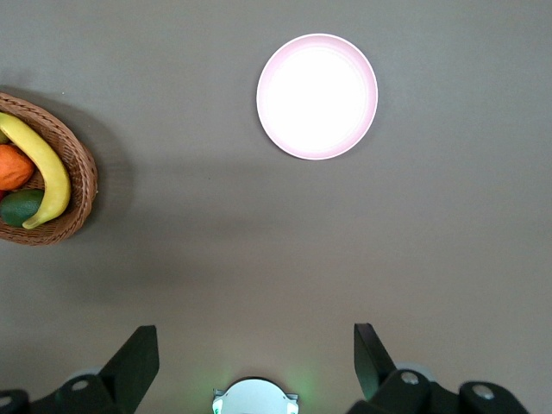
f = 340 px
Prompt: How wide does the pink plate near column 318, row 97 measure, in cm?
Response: 19.6 cm

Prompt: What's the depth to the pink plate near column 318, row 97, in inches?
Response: 21.7 in

